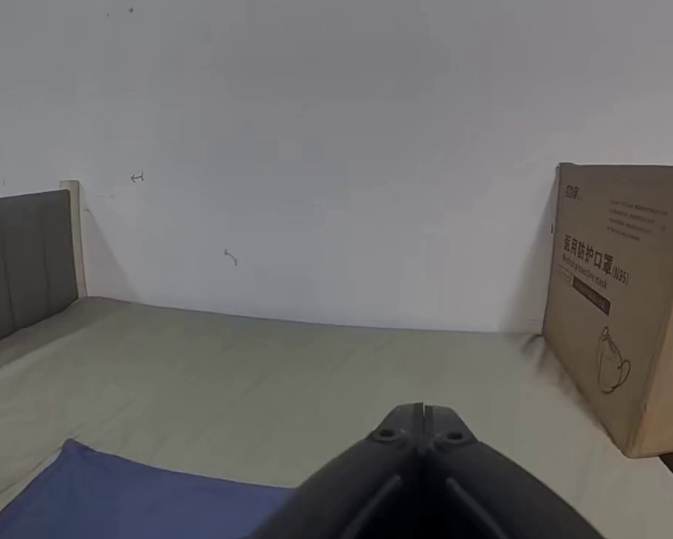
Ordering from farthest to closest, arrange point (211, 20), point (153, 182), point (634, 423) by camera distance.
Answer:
point (153, 182) > point (211, 20) > point (634, 423)

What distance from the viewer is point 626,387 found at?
594mm

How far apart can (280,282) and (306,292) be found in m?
0.081

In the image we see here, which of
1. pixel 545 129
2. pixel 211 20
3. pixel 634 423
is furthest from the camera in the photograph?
pixel 211 20

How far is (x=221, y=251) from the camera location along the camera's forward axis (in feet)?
4.047

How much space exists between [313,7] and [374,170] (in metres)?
0.500

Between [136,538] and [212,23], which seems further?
[212,23]

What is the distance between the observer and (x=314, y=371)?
0.916 meters

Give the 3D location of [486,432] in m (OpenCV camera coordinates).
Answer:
(0.253, 0.293, 0.676)

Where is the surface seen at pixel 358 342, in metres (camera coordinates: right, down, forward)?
(0.053, 0.188, 1.076)

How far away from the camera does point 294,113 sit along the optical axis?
1.102 meters

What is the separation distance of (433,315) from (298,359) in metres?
0.420

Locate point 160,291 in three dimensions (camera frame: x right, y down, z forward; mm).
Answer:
(-572, 76, 1302)

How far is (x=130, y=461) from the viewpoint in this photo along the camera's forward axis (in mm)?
577

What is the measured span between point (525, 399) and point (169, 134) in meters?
1.185

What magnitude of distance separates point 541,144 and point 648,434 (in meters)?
0.788

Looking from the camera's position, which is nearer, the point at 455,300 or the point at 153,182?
the point at 455,300

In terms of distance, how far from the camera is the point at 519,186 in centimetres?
104.2

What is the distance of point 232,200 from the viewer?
1192 mm

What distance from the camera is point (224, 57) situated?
1097mm

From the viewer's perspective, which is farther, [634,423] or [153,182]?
[153,182]

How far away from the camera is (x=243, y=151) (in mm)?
1153

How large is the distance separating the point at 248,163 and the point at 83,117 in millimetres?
654
